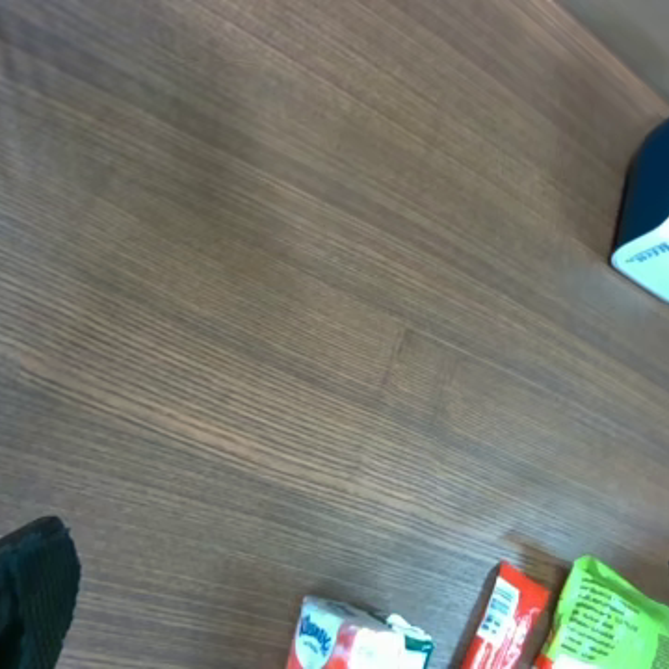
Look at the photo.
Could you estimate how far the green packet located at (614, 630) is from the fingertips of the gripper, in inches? The gap is 12.3 inches.
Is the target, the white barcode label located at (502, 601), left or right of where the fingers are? Right, as far as I can tell.
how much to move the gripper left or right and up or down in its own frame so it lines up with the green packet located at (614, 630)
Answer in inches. Shift 5.3 inches to the right and 9.0 inches down.
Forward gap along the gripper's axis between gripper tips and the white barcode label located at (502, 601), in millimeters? About 164 millimeters, forward only.
